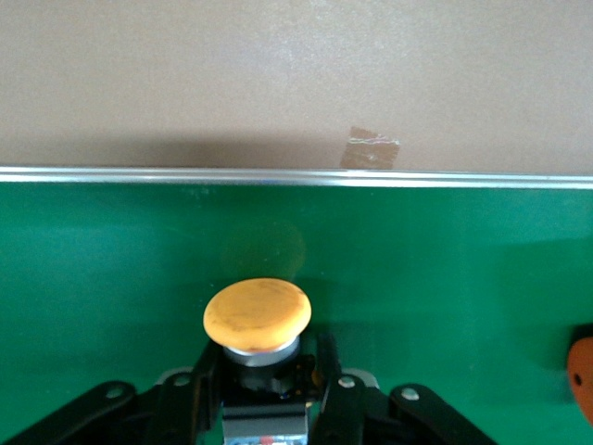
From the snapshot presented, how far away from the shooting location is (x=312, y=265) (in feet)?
0.507

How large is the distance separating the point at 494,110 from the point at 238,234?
154mm

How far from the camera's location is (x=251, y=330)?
0.127 metres

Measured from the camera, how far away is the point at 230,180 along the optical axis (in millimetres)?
140

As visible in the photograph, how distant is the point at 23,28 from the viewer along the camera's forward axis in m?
0.173

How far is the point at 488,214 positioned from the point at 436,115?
0.071 meters

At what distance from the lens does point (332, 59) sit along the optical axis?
0.600ft

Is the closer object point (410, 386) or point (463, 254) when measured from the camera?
point (410, 386)

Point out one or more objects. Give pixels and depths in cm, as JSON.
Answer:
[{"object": "yellow cap", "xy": [256, 314], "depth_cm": 13.4}]

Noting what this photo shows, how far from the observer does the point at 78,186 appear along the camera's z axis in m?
0.137

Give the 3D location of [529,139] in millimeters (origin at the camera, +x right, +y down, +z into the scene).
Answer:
(130, -48, 200)

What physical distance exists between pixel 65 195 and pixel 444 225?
6.01 inches

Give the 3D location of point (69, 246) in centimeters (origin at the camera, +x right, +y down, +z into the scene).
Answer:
(-9.4, 0.9, 14.5)

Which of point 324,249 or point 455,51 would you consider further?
point 455,51

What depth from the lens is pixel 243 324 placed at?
12.9 centimetres

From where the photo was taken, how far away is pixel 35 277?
0.149 metres

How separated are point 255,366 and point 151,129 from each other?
5.29 inches

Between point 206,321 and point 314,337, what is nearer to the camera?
point 206,321
